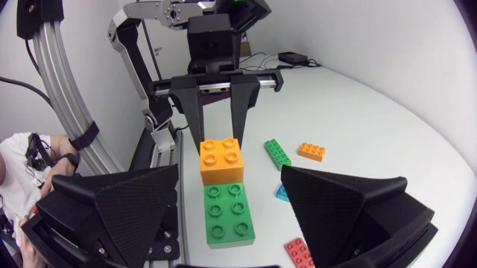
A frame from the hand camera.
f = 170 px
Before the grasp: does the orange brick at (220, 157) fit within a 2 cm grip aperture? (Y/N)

N

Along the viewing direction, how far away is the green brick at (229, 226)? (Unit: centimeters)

9.5 cm

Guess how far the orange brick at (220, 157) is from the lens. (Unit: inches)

5.1 in

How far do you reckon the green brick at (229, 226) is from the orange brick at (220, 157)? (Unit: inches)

2.1 in

